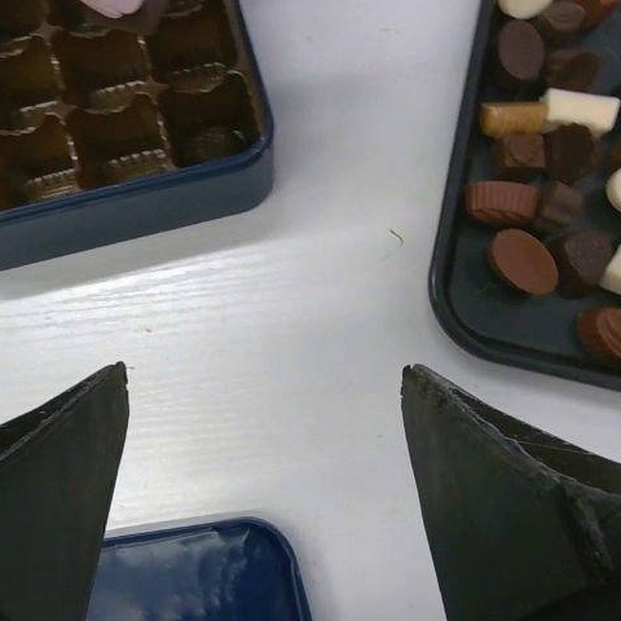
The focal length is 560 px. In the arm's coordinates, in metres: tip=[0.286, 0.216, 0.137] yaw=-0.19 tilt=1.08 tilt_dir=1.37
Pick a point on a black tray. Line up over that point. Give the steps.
Black tray: at (512, 330)
Going straight down, the gripper lands at: (261, 398)
Offset right in the image ~ 0.127 m
Offset up in the image ~ 0.035 m
Image right, in the arm's axes = (cos(yaw), sin(yaw)) = (cos(-0.19), sin(-0.19)) = (0.982, -0.189)
Image up, in the arm's axes = (-sin(yaw), cos(yaw)) = (0.189, 0.982)
Move = offset right * image right + offset up * image up = 0.127 * (0.982, -0.189) + 0.035 * (0.189, 0.982) = (0.131, 0.010) m
Target = tip + move = (0.286, 0.216) + (0.131, 0.010) = (0.417, 0.226) m
Length of the move = sqrt(0.131**2 + 0.010**2) = 0.131 m
Lined up before moving (within 0.02 m)? 0.131 >= 0.02, so no
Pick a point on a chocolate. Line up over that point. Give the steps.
Chocolate: at (520, 261)
Going straight down, the gripper lands at: (261, 398)
Offset right in the image ~ 0.127 m
Offset up in the image ~ 0.065 m
Image right, in the arm's axes = (cos(yaw), sin(yaw)) = (cos(-0.19), sin(-0.19)) = (0.982, -0.189)
Image up, in the arm's axes = (-sin(yaw), cos(yaw)) = (0.189, 0.982)
Move = offset right * image right + offset up * image up = 0.127 * (0.982, -0.189) + 0.065 * (0.189, 0.982) = (0.137, 0.040) m
Target = tip + move = (0.286, 0.216) + (0.137, 0.040) = (0.423, 0.256) m
Length of the move = sqrt(0.137**2 + 0.040**2) = 0.143 m
Lined up before moving (within 0.02 m)? 0.143 >= 0.02, so no
